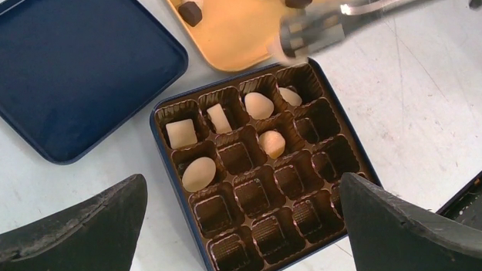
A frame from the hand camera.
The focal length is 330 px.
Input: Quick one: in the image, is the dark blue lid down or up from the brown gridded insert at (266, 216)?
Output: Up
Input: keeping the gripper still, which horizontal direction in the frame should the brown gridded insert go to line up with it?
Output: Left
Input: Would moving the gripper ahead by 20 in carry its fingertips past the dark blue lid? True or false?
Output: True
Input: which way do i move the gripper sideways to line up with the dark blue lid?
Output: Left
